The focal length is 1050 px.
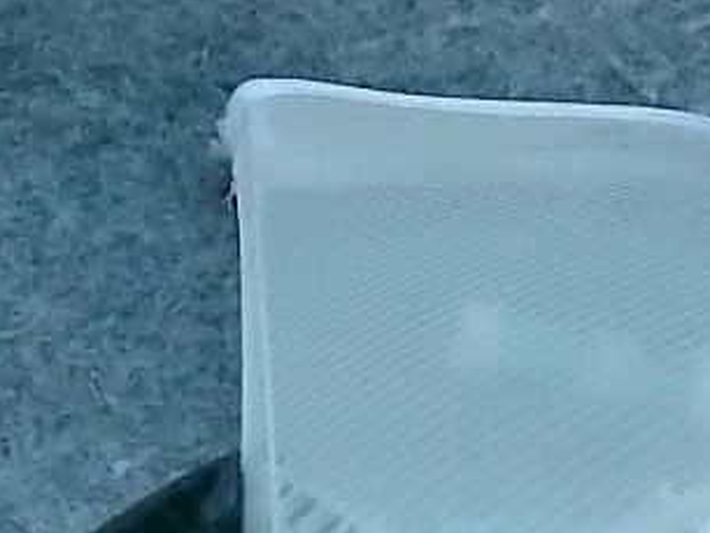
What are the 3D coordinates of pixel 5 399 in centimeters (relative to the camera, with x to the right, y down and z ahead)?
(-9.2, 3.5, 27.1)

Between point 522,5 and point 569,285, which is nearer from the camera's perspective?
point 569,285

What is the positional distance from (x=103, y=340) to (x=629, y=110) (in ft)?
0.480

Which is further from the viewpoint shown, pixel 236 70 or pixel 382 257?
pixel 236 70

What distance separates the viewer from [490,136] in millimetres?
258

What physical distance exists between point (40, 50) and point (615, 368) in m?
0.167

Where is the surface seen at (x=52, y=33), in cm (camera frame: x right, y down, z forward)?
(-7.9, -6.1, 27.6)

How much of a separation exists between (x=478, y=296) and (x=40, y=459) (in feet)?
0.411

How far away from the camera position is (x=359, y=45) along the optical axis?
28.1cm

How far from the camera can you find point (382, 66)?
0.921 feet

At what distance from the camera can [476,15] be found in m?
0.282

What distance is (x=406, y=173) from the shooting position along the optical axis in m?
0.249

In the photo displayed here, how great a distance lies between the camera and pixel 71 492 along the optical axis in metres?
0.269

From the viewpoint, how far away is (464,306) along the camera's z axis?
22.4 cm

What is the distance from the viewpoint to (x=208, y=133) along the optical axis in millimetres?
277

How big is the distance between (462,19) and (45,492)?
0.165 meters
